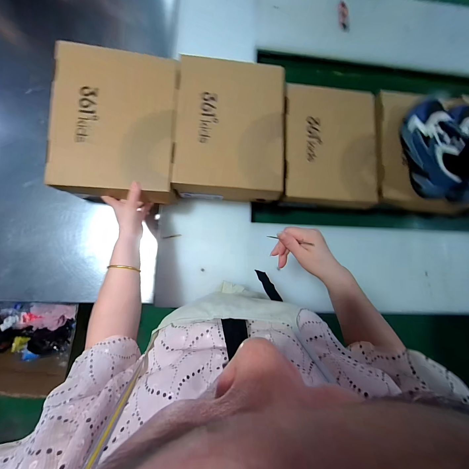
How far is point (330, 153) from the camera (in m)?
0.590
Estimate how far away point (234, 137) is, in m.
0.515
